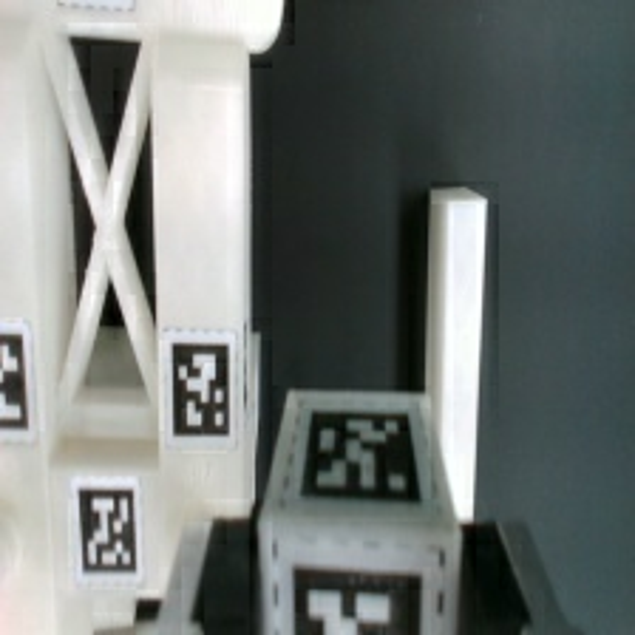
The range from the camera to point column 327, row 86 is 9.7 inches.
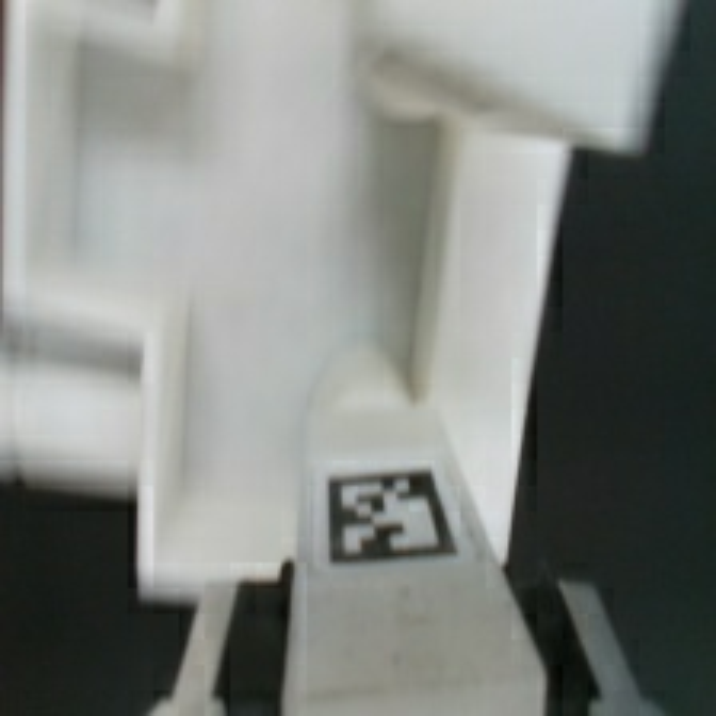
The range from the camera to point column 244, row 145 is 5.3 inches.
